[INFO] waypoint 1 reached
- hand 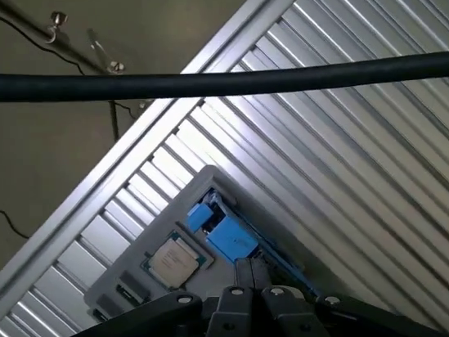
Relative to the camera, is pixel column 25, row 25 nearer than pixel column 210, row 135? No.
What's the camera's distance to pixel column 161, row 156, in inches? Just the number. 13.8
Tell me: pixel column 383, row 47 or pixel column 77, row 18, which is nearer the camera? pixel column 383, row 47
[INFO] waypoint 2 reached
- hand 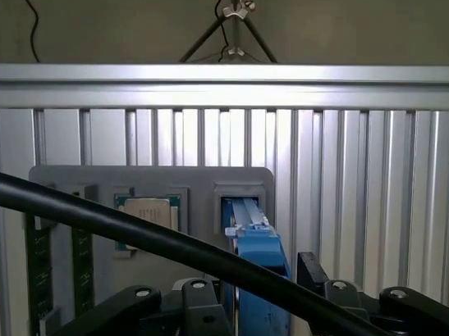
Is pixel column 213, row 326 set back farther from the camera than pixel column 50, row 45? No.
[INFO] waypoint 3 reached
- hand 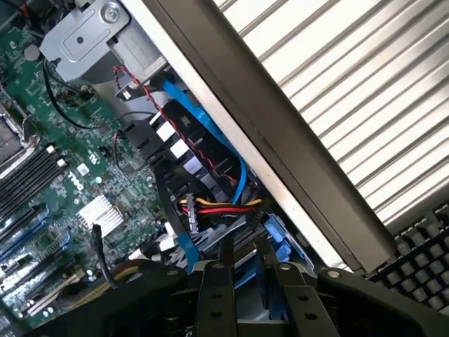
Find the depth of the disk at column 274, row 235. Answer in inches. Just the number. 7.9
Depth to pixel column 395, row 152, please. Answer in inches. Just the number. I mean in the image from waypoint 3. 13.8
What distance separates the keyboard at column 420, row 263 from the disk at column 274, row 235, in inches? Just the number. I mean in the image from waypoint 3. 9.4
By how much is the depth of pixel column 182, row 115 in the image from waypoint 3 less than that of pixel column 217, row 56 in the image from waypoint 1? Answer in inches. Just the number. 3.9
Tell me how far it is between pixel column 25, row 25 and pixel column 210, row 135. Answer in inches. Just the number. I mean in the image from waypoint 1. 16.0
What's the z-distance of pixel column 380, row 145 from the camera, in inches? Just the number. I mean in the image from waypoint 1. 13.7
